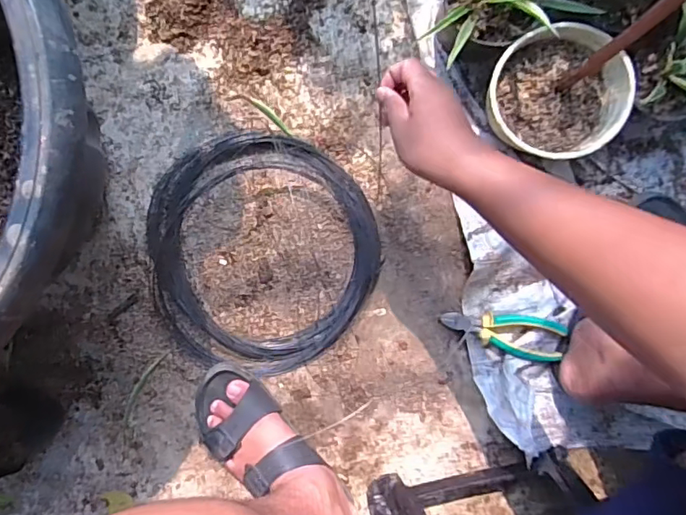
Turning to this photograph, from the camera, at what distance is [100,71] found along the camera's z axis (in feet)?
2.269

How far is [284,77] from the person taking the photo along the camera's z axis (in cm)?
72.1

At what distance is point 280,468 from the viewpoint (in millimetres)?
681

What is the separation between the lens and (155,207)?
2.317 ft

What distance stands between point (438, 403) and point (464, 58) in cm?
47.0

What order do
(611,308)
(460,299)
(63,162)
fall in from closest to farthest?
(63,162) < (611,308) < (460,299)

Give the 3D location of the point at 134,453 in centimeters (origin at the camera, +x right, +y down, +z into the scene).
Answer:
(-29.4, 27.6, 72.3)

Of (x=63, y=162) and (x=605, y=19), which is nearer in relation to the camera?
(x=63, y=162)

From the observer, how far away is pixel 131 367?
0.716 metres

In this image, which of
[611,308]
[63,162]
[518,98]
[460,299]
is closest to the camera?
[63,162]

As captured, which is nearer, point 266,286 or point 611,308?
point 611,308

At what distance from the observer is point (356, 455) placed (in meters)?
0.760

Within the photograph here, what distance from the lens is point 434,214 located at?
0.757 meters

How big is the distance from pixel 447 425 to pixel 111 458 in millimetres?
469

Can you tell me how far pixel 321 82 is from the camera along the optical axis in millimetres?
729

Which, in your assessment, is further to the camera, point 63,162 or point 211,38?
point 211,38

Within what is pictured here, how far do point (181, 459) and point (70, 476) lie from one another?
6.21 inches

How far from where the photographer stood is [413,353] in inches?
30.18

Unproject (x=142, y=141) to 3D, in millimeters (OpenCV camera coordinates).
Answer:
(-277, -160, 704)

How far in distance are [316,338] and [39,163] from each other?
470 mm

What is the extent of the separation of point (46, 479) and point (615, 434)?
0.789 m

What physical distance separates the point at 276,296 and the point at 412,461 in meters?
0.294

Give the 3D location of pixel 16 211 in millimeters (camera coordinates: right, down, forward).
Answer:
(-227, -32, 345)
